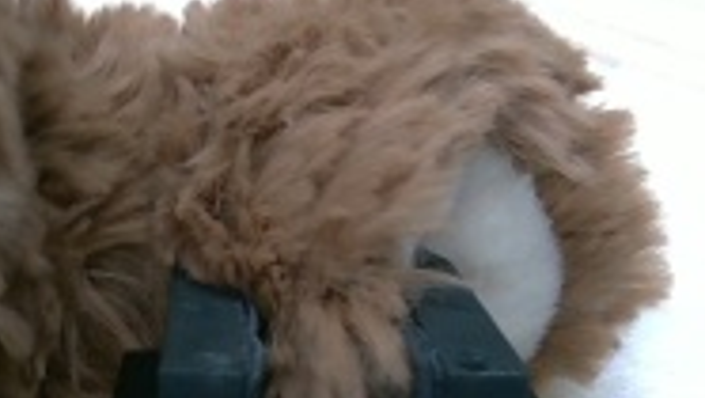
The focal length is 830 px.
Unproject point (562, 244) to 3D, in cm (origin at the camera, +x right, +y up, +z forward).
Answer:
(2.6, -0.6, 10.8)

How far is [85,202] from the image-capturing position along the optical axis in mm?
90

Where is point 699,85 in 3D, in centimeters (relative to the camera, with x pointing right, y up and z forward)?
(6.4, 2.1, 16.6)

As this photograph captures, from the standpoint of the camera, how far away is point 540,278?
0.107 meters

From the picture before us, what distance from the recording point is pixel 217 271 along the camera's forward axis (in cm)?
8.6

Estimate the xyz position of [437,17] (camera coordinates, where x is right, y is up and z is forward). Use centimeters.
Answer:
(0.9, 2.1, 9.9)

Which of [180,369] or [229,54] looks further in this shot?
[229,54]

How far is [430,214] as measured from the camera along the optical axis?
8.7 cm

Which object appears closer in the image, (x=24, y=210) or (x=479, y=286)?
(x=24, y=210)

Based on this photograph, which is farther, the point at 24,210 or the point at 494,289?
the point at 494,289

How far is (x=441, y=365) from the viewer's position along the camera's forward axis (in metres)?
0.074

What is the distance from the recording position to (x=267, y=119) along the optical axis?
0.298 ft

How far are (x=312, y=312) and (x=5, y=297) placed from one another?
0.031 meters

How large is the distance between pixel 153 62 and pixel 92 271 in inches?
1.03

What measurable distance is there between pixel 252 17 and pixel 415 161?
0.029 m

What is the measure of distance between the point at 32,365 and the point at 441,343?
0.043 m

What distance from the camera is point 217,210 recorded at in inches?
3.48

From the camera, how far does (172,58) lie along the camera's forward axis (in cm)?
9.7

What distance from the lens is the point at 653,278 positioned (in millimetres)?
111

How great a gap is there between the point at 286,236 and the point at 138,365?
2.0 cm

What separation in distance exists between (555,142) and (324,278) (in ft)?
0.110
